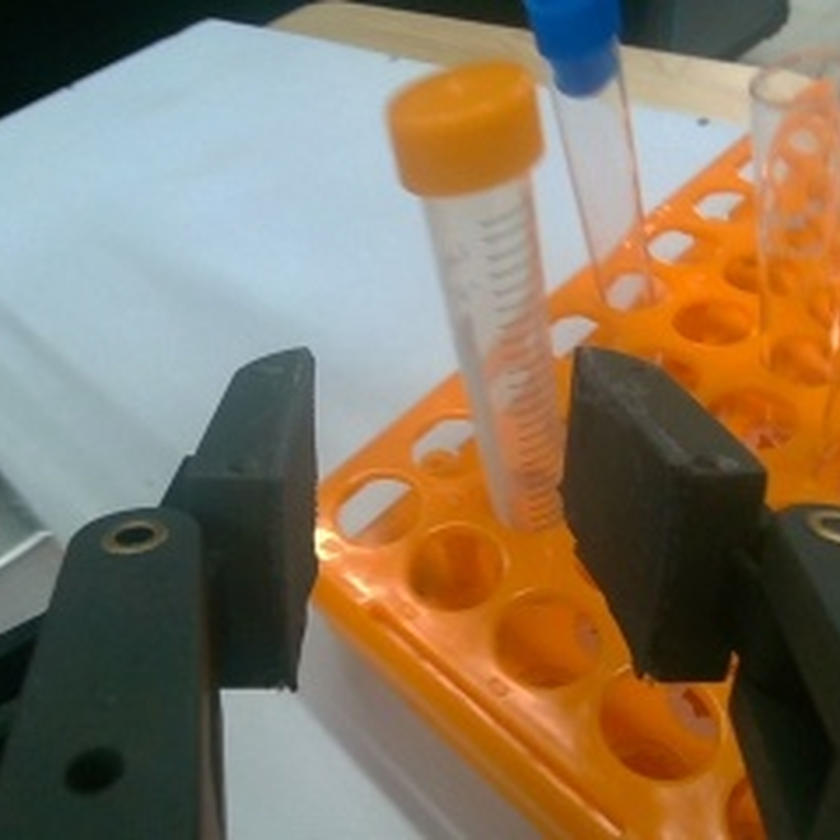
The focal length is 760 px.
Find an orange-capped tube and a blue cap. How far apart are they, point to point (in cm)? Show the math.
Orange-capped tube: at (463, 113), depth ≈ 9.8 cm
Blue cap: at (586, 40), depth ≈ 13.8 cm
Offset in the image plane ≈ 4.0 cm
Depth offset = 13.8 − 9.8 = 4.0 cm
Total distance = √(offset in the image plane² + depth offset²) = √(4.0² + 4.0²) = 5.7 cm
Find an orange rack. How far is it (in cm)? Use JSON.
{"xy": [463, 600], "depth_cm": 14.7}
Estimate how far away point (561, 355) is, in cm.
18.7
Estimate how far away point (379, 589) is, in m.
0.147
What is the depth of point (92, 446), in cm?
26.4
